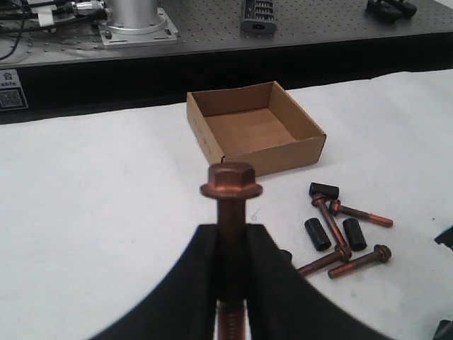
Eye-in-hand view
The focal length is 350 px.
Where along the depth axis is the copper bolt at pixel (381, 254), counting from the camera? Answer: 14.7 inches
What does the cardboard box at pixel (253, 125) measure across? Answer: 6.4 inches
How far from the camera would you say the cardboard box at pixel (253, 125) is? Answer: 21.1 inches
